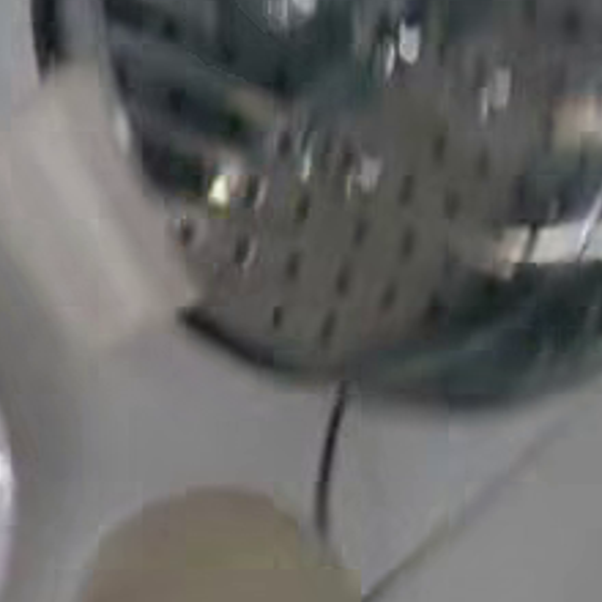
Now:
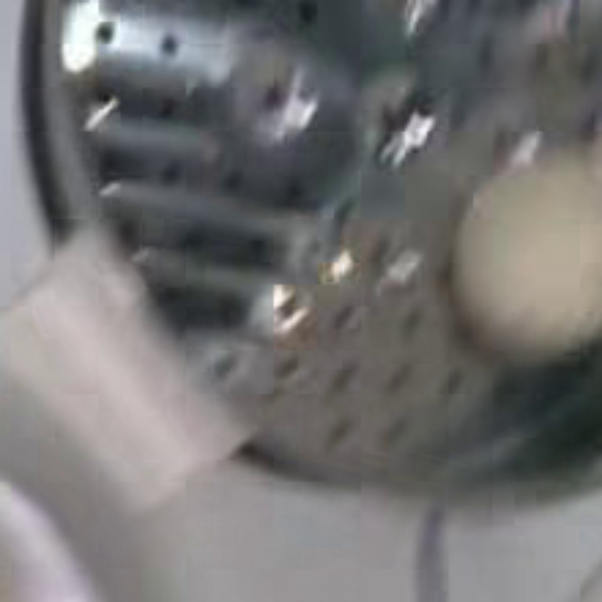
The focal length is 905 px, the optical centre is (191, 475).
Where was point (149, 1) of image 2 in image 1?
out of view
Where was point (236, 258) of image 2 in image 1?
[213, 128]
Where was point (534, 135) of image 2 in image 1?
[504, 73]
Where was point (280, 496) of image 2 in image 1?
[199, 373]
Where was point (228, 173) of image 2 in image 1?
[225, 43]
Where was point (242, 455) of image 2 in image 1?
[186, 317]
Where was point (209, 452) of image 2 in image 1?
[163, 311]
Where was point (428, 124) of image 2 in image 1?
[414, 39]
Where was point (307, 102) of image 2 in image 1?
out of view
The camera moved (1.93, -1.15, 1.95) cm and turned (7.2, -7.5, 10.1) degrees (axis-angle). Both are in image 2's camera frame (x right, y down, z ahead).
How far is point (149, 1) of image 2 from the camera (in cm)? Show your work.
In image 1: out of view, so can't triangulate
Depth by eye ≈ 33.3 cm
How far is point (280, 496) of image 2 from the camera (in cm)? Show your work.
In image 1: (199, 373)
Lens distortion: small
Without the rotation = (199, 373) rotated by (-7.2, 7.5, -10.1) degrees = (309, 476)
Parallax in x = 309 − 280 = 29 px
Pixels from centre = 309 − 191 = 118 px
Depth = (focal length × move right − pixels from centre × move ahead) / parallax = (905 × 1.93 − 118 × 1.95) / 29 = (1746.65 − 230.1) / 29 = 1516.55 / 29 = 52.3 cm
